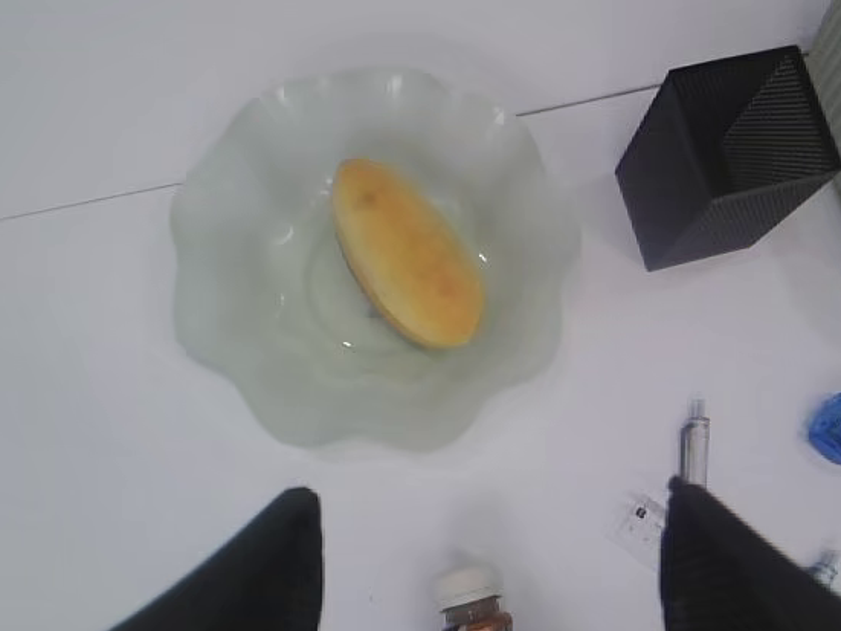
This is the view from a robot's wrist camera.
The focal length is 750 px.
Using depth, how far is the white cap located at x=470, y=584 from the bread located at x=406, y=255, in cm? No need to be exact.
Somewhere around 17 cm.

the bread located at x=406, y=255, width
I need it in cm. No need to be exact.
My estimate is 6 cm.

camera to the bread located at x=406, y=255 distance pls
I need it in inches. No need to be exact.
Close to 15 in.

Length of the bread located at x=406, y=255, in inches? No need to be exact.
Approximately 5 in.

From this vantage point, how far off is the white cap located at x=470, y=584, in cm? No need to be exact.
The depth is 38 cm.

